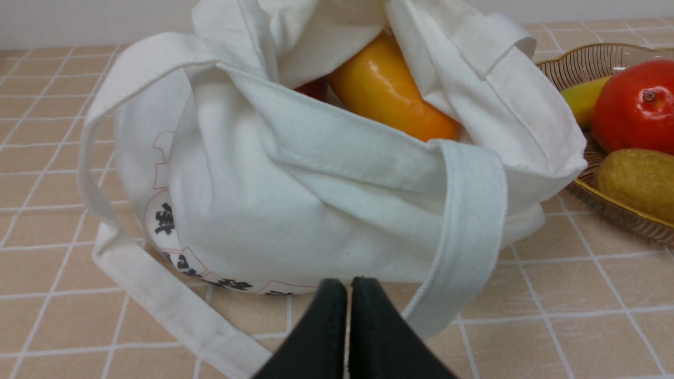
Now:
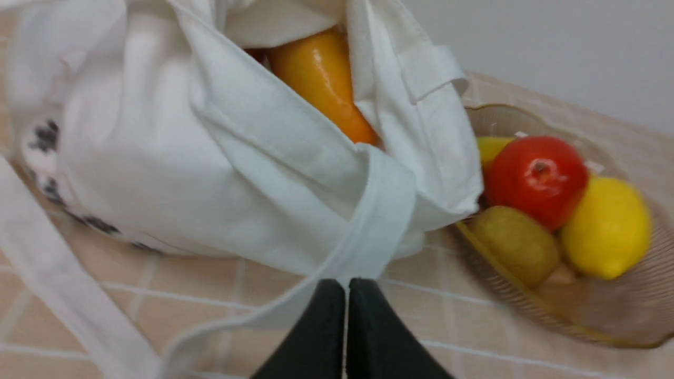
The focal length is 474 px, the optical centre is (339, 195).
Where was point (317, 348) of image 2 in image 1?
on the gripper
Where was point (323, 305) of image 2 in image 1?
on the gripper
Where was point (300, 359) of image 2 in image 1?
on the gripper
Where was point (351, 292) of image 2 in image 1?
on the gripper
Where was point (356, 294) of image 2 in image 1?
on the gripper
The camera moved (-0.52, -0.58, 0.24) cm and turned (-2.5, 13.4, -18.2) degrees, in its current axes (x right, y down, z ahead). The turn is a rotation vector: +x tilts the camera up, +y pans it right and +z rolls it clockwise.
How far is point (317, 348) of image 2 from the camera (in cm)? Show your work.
Same point in image 1: it moves with the camera, so can't triangulate
Estimated depth ≈ 8.2 cm
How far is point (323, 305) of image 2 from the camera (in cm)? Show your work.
Same point in image 1: it moves with the camera, so can't triangulate
Estimated depth ≈ 9.8 cm
